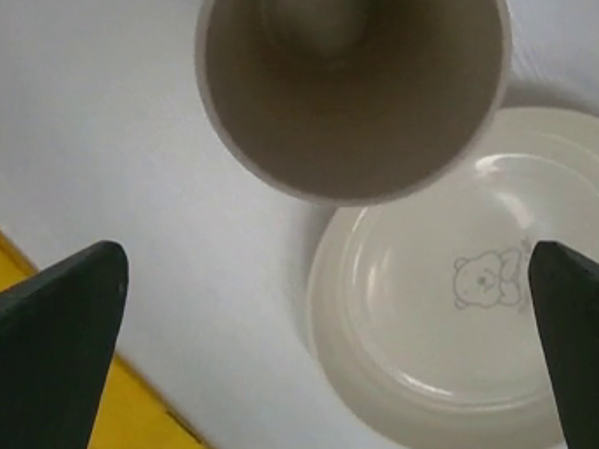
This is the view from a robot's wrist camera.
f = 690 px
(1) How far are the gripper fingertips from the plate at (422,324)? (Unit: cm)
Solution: around 22.6 centimeters
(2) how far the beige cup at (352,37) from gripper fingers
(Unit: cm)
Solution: around 17.6 centimeters
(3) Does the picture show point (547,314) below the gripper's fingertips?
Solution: yes
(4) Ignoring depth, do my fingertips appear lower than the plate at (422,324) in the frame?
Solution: no
